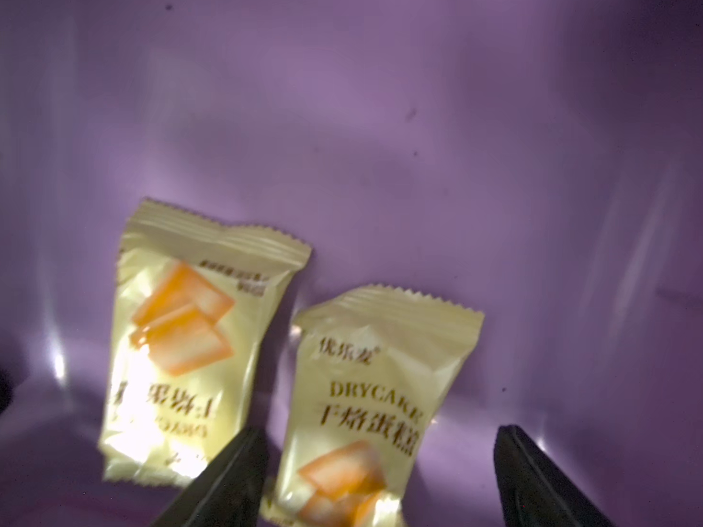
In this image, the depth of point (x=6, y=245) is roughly 11.4 centimeters.
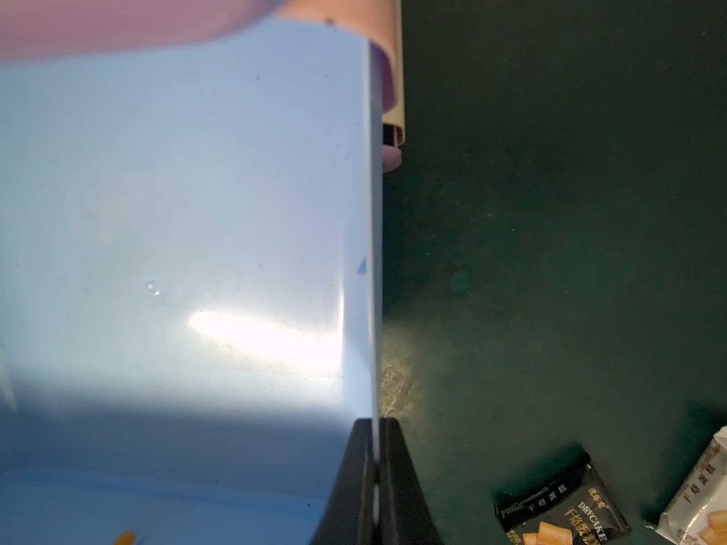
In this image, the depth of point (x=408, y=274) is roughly 20.2 centimeters.
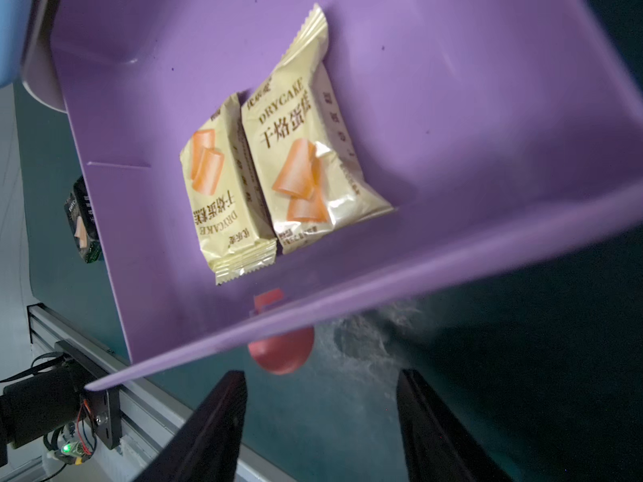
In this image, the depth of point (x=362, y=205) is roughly 9.5 centimeters.
